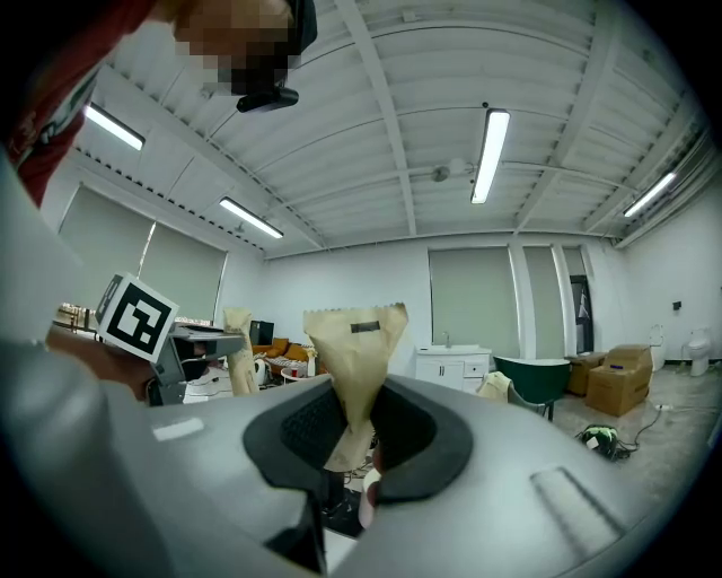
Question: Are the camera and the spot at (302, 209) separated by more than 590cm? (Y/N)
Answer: N

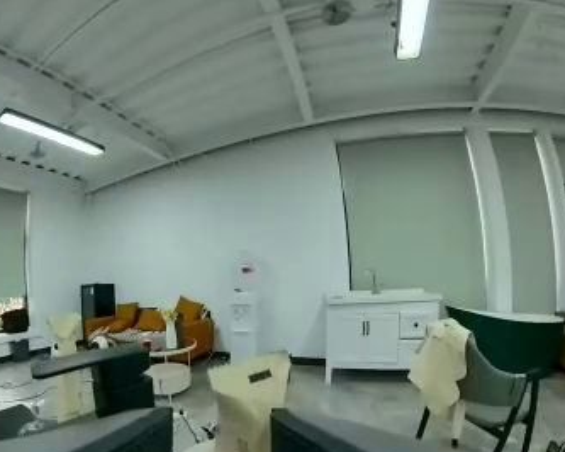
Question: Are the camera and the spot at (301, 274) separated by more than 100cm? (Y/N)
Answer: Y

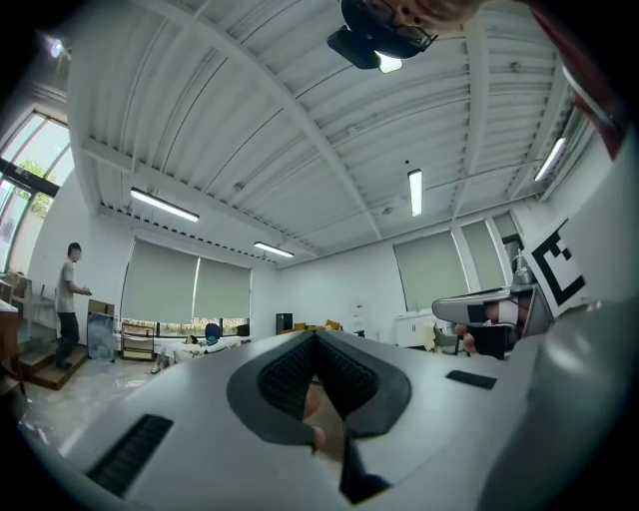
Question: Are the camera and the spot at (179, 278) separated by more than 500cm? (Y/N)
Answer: N

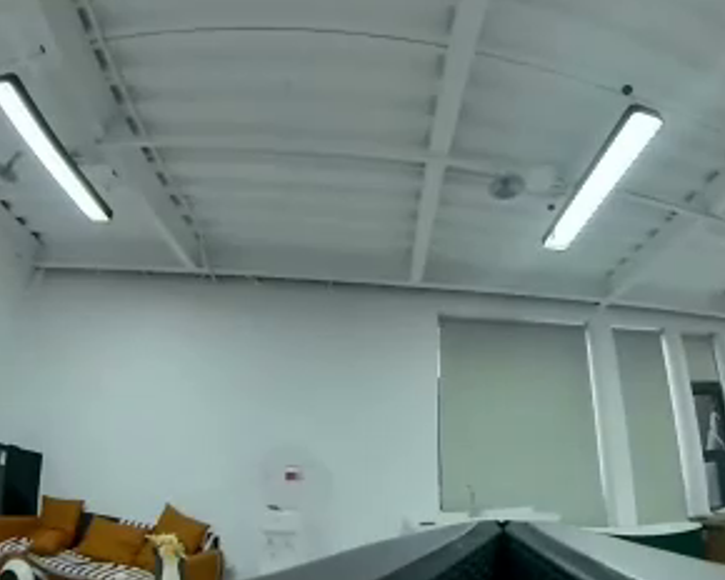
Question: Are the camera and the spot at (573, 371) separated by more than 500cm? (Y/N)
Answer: N

